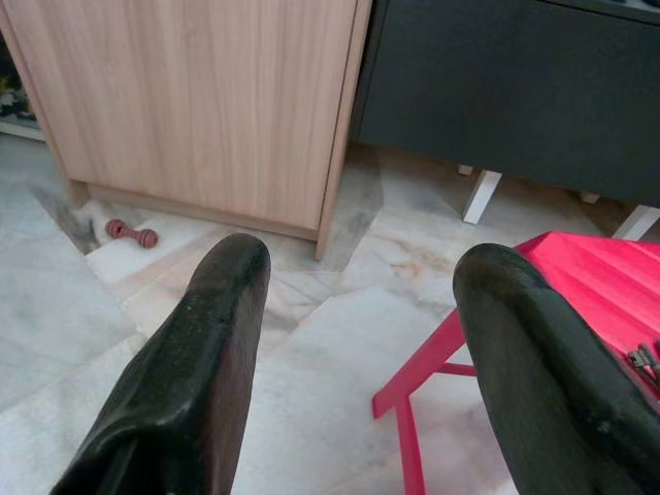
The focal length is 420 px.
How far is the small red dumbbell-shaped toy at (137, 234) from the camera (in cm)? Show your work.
True size ≈ 11.4 cm
Edge pixels: (106, 225), (157, 241)
Size in the image = √((157 - 106)² + (241 - 225)²) = 53 px
Distance = focal length × true size / size in the image = 420 × 11.4 / 53 = 90.3 cm
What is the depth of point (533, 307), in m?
0.072
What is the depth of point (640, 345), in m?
0.314
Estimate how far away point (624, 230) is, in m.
1.054
